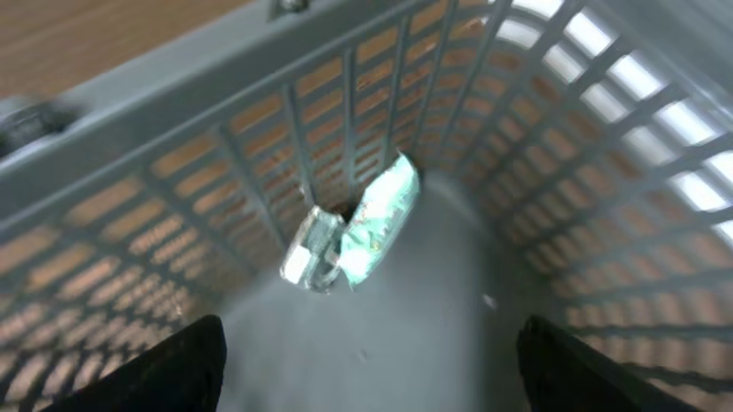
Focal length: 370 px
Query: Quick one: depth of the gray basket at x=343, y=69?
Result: About 182 mm
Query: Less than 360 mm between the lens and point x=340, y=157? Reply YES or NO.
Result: YES
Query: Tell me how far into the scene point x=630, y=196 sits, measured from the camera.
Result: About 238 mm
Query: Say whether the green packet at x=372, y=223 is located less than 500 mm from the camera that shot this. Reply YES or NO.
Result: YES
